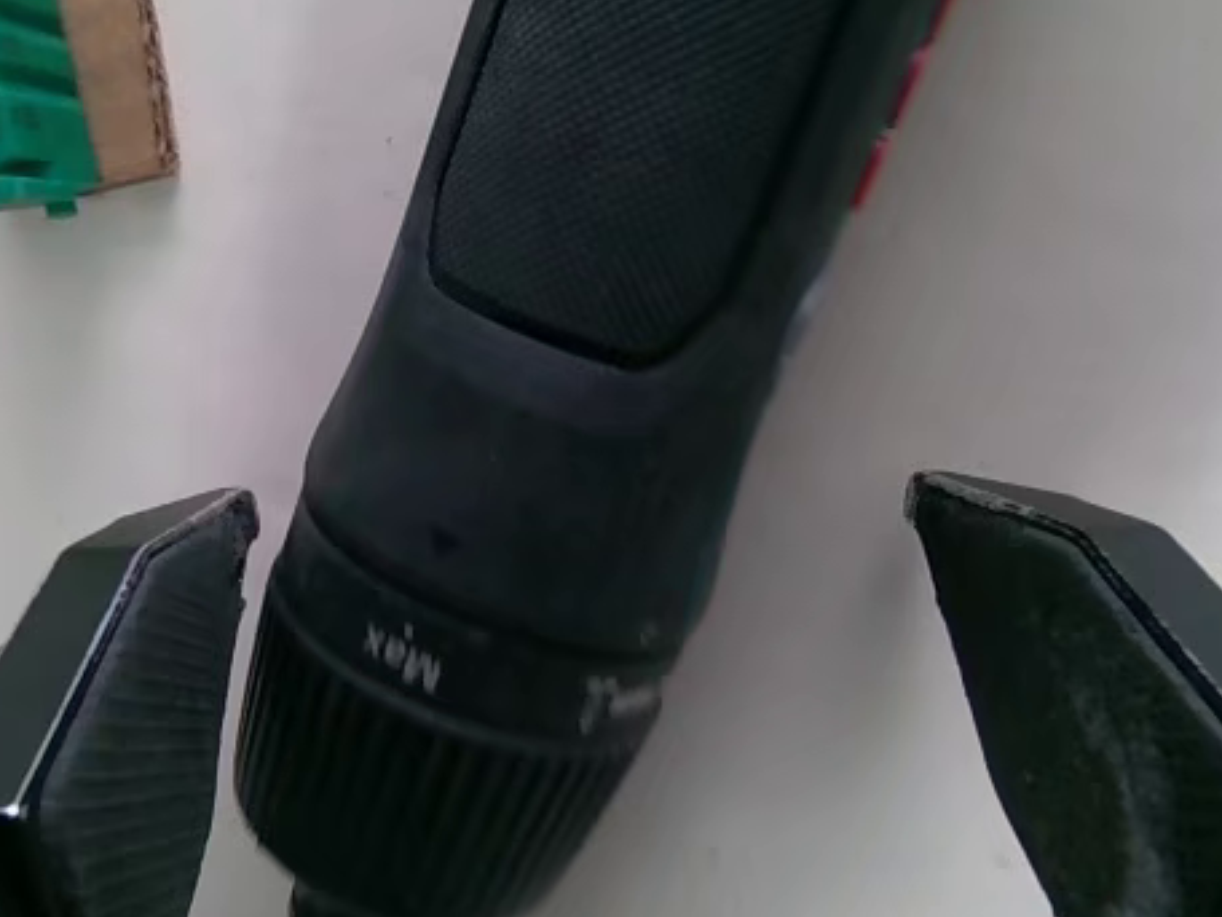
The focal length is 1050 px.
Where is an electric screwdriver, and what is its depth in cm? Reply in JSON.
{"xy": [593, 301], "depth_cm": 7.9}
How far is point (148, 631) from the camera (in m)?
0.08
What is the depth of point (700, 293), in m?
0.08
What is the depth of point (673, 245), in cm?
7.7
